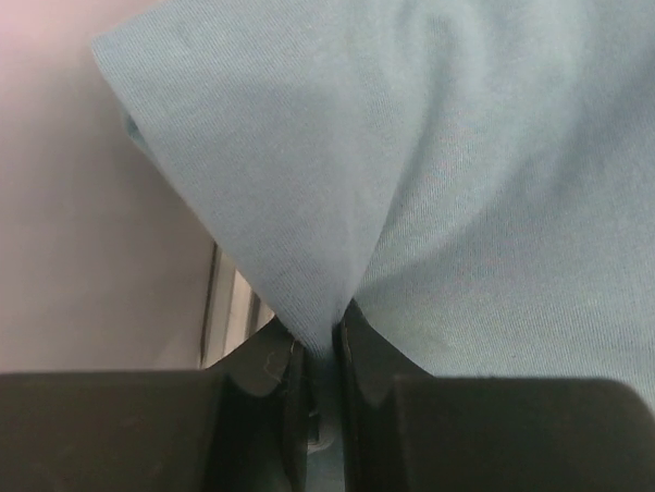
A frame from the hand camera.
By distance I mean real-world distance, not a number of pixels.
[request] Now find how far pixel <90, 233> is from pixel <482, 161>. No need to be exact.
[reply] 130 mm
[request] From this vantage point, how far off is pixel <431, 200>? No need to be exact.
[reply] 139 mm
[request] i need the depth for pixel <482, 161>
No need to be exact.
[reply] 143 mm
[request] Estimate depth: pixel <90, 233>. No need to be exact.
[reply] 136 mm
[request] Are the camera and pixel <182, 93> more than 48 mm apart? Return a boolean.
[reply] true
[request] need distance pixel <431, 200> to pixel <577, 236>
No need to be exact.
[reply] 51 mm
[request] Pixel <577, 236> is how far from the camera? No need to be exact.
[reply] 142 mm
